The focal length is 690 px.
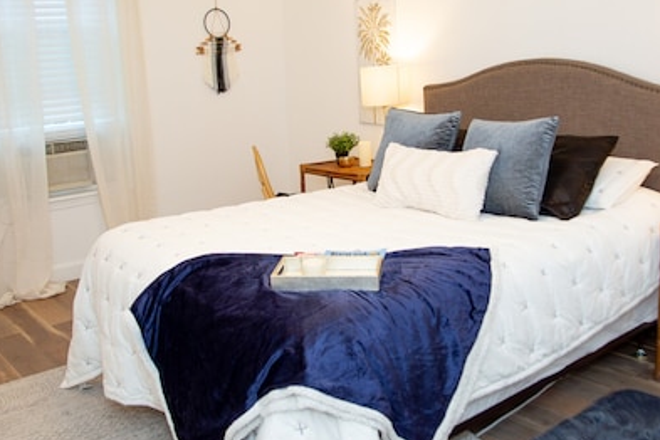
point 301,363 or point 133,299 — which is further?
point 133,299

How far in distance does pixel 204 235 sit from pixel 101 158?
2.04 meters

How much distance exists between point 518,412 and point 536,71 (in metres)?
1.84

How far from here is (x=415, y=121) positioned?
3675 mm

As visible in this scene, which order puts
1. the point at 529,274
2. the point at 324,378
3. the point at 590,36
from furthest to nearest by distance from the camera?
the point at 590,36
the point at 529,274
the point at 324,378

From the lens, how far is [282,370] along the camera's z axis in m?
1.94

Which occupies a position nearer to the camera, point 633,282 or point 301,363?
point 301,363

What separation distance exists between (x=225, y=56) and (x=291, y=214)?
228 centimetres

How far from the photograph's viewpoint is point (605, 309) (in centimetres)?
281

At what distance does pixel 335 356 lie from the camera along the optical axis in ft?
6.39

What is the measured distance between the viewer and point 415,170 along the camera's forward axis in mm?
3316

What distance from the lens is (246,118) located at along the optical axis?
5388 mm

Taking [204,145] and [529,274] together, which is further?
[204,145]

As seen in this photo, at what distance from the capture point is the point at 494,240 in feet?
8.91

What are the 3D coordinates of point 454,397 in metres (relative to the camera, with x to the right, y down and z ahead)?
(0.39, 0.56, 2.22)

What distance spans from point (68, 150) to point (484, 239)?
3.05 m

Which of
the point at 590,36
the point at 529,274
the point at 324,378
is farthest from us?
the point at 590,36

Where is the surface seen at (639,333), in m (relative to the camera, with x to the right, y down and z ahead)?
(1.43, 0.52, 3.22)

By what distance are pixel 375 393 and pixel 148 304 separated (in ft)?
2.98

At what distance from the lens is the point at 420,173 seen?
3282mm

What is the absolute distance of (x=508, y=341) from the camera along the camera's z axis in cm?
241

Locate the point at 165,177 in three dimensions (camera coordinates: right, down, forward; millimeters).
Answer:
(-1188, -313, 5015)

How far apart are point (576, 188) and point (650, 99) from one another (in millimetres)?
640
